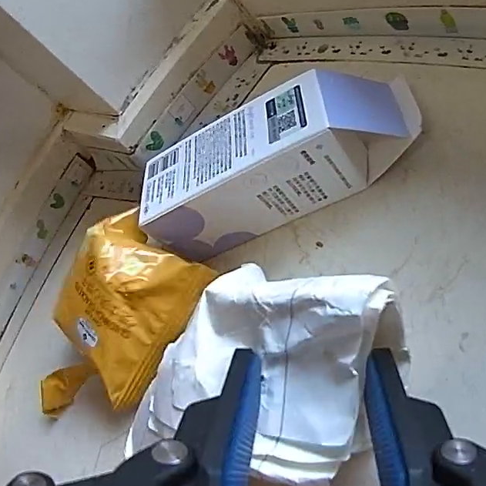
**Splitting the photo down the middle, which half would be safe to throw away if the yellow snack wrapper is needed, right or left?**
right

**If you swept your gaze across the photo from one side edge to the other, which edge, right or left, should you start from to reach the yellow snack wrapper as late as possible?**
right

